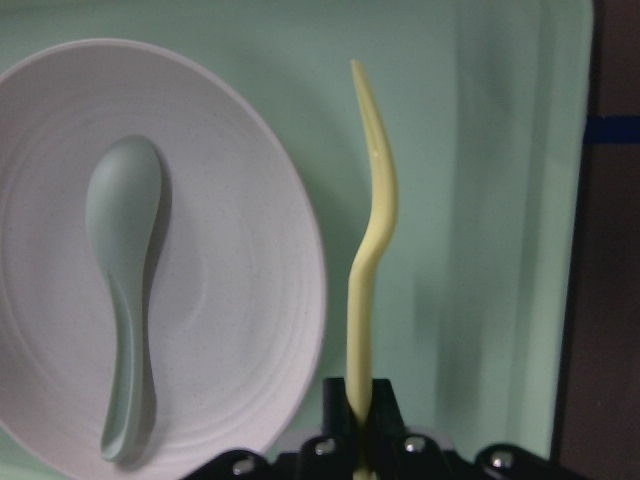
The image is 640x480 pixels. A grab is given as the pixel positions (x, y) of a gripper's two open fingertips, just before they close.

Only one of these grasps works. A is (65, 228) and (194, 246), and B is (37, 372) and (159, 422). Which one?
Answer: A

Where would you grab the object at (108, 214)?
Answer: [[56, 225], [202, 257]]

